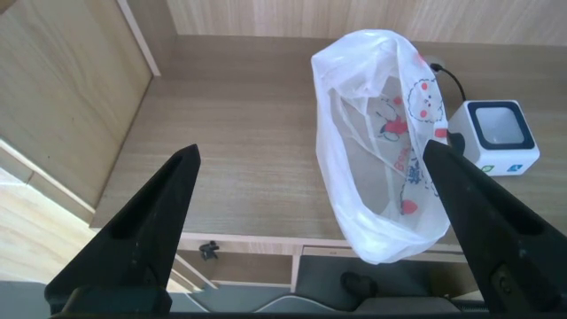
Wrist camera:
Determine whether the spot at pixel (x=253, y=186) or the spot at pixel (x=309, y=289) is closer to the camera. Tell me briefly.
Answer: It's the spot at pixel (x=253, y=186).
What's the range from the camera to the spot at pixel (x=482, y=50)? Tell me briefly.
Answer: Depth: 622 millimetres.
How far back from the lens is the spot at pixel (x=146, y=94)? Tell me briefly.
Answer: Estimated at 547 millimetres.
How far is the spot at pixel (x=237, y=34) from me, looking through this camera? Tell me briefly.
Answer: Around 639 millimetres.
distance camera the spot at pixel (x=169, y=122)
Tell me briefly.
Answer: The depth is 510 millimetres.
